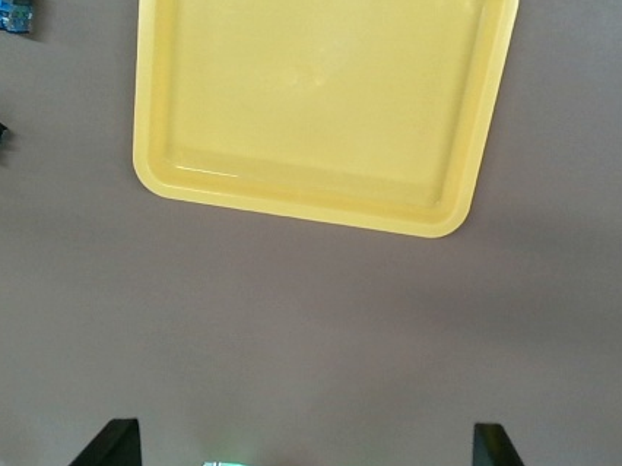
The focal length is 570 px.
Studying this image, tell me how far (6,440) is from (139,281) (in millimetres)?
286

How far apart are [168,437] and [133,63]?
437 millimetres

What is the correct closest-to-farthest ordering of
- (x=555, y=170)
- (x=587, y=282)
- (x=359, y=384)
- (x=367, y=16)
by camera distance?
(x=367, y=16) → (x=555, y=170) → (x=587, y=282) → (x=359, y=384)

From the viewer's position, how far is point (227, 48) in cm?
54.2

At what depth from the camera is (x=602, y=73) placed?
1.731 ft

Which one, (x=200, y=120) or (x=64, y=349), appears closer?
(x=200, y=120)

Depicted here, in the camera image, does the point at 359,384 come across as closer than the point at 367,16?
No

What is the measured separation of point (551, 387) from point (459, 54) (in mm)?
398

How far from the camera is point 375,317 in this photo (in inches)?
24.76

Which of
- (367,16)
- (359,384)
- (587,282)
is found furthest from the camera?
(359,384)

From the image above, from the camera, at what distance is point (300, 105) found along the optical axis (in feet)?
1.82

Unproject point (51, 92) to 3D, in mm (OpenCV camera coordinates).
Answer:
(-253, -137, 568)

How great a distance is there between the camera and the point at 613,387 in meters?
0.64

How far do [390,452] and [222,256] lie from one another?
320mm

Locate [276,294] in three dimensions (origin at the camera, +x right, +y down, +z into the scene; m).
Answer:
(-0.037, 0.067, 0.626)

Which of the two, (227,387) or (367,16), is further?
(227,387)

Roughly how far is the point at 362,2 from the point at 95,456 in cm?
48.1

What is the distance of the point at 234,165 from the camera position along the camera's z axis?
0.58 m

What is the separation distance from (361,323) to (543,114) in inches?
11.54

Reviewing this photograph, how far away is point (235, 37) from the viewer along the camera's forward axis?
53.8 centimetres

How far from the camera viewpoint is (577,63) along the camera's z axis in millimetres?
526

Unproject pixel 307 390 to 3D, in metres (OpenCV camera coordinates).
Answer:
(-0.004, 0.185, 0.666)

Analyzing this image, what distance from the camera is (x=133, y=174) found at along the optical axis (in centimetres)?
59.1
